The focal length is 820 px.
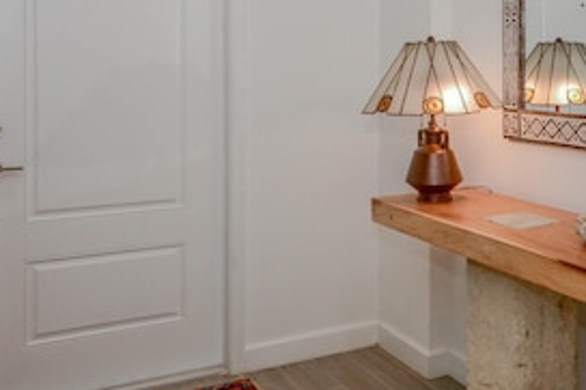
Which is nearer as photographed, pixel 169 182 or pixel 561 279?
pixel 561 279

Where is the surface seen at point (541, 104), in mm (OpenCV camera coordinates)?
(841, -307, 2668)

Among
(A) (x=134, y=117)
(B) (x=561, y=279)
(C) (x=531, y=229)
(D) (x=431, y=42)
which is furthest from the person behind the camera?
(A) (x=134, y=117)

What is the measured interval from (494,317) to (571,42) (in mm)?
921

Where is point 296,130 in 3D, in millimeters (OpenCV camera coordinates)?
(22, -277, 3532)

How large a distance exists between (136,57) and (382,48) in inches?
40.7

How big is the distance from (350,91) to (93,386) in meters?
1.59

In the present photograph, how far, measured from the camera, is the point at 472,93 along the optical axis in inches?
109

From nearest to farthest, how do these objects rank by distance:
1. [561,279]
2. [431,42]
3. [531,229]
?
[561,279], [531,229], [431,42]

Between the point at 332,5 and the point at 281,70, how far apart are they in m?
0.37

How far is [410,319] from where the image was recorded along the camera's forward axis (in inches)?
137

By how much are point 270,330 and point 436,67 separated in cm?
141

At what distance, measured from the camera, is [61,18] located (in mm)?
3209

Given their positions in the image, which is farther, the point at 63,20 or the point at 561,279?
the point at 63,20

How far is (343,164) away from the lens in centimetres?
363

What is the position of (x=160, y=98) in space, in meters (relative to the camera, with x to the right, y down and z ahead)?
(-0.51, -0.39, 3.37)

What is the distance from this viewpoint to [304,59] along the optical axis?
3512mm

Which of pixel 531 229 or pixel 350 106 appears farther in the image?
pixel 350 106

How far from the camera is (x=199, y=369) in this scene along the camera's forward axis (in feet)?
11.7

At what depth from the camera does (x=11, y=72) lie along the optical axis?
3.17m

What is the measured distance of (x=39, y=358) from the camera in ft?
10.9

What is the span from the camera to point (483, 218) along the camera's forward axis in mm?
2474

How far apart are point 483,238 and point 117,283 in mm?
1691
